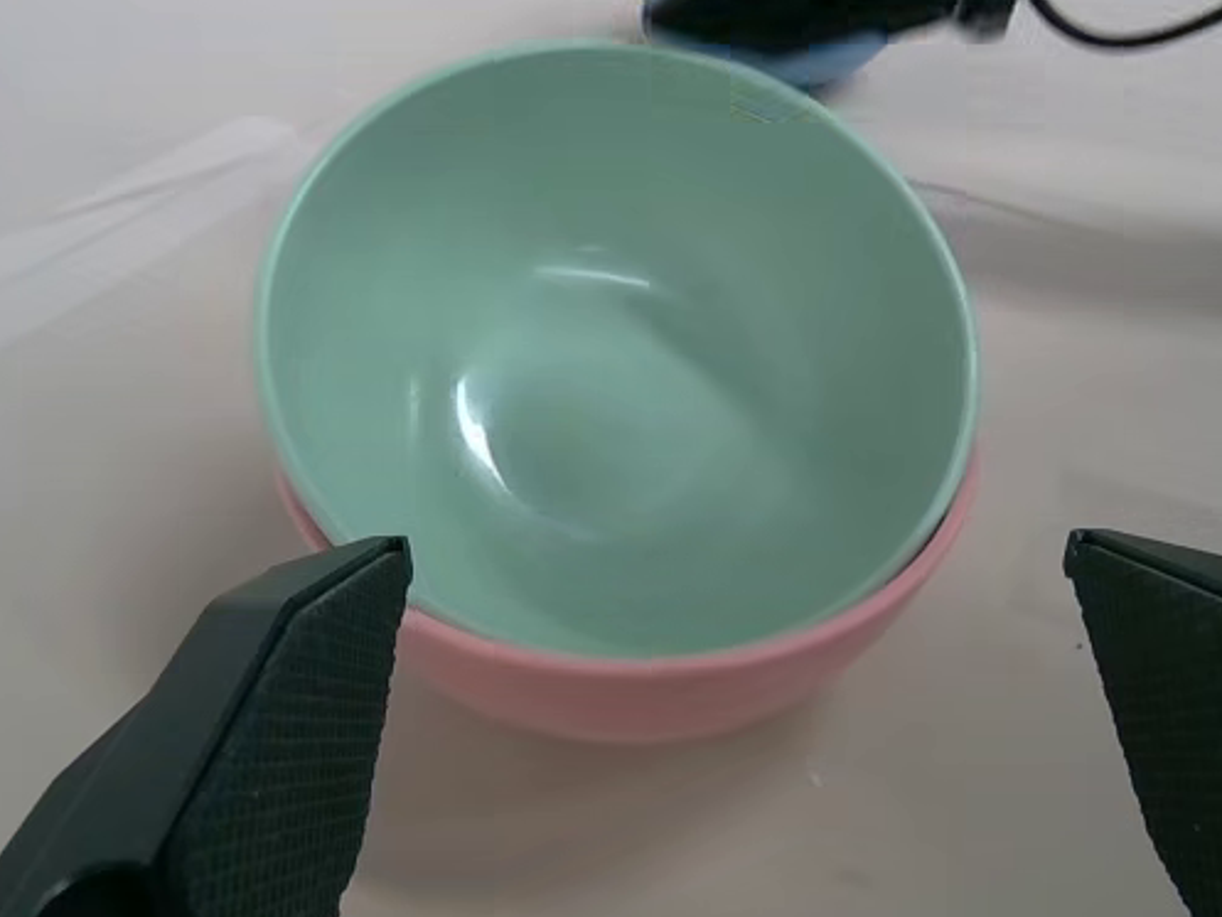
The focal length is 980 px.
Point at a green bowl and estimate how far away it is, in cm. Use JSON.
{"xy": [615, 330], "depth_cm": 23.0}
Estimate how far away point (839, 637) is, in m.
0.155
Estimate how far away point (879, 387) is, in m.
0.200
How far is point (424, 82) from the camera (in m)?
0.188
